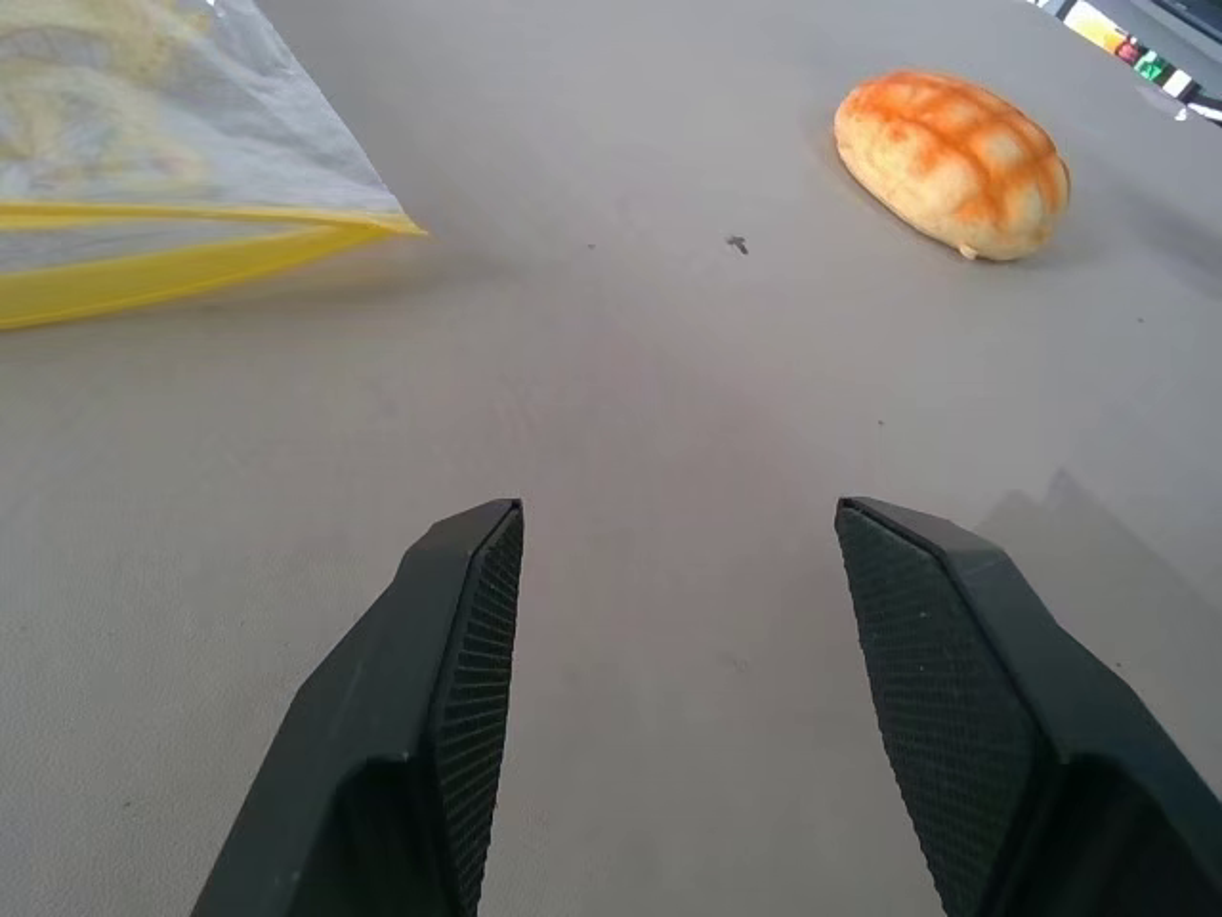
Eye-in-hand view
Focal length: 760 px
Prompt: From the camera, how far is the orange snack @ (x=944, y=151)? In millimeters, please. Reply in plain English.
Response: From the lens, the orange snack @ (x=944, y=151) is about 265 millimeters away.

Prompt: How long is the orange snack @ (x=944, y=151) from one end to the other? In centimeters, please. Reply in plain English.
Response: The physical length of the orange snack @ (x=944, y=151) comes to roughly 9 centimeters.

